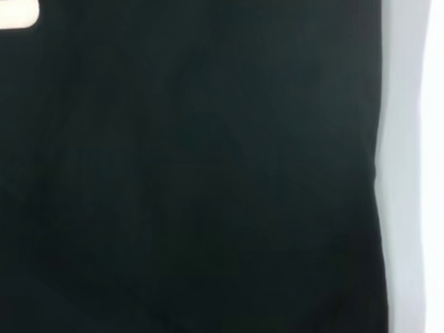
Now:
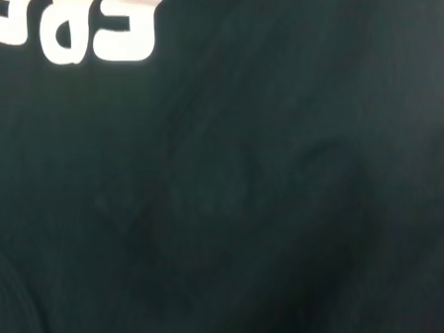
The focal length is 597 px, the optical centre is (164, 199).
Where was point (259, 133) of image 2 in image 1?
[145, 94]
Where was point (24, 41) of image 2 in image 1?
out of view
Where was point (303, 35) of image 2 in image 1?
out of view
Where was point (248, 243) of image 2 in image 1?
[141, 201]
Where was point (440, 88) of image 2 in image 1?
[305, 39]
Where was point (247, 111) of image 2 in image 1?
[133, 72]
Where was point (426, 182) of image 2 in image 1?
[297, 129]
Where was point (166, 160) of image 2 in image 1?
[59, 126]
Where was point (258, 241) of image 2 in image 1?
[150, 198]
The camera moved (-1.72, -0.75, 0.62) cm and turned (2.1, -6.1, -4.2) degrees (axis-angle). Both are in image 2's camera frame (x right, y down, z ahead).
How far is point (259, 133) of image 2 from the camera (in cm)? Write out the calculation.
Match in image 1: (145, 94)
Lens distortion: small
Corrected for the turn = (145, 94) rotated by (-2.1, 6.1, 4.2) degrees = (215, 117)
Shift in x = 215 - 259 = -44 px
Pixels from centre = 215 - 164 = 51 px
Depth = (focal length * move right - pixels from centre * move ahead) / shift = (597 * (-1.72) - 51 * 0.62) / (-44) = (-1026.84 - 31.62) / (-44) = -1058.46 / (-44) = 24.1 cm
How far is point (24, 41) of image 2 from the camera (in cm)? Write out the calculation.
Match in image 1: out of view, so can't triangulate
Depth ~ 32.6 cm
